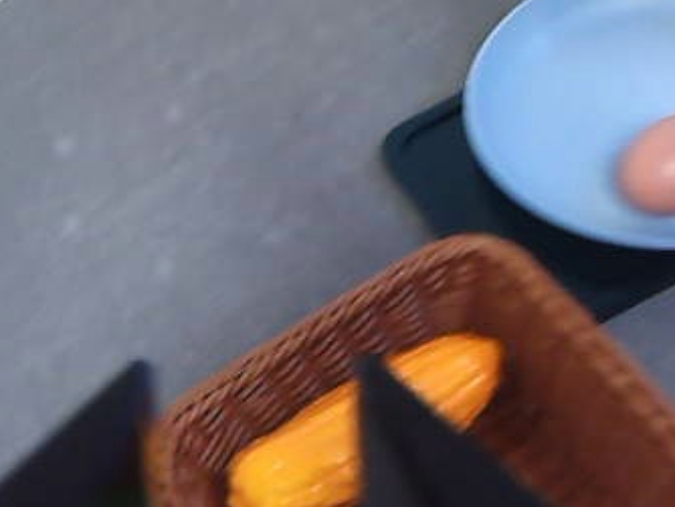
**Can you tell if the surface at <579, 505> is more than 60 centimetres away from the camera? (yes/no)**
No.

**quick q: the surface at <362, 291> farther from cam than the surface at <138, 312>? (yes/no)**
No.

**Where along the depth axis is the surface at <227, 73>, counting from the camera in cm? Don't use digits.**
Sixty-four centimetres.

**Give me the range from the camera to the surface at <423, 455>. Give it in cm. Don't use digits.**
Ten centimetres.

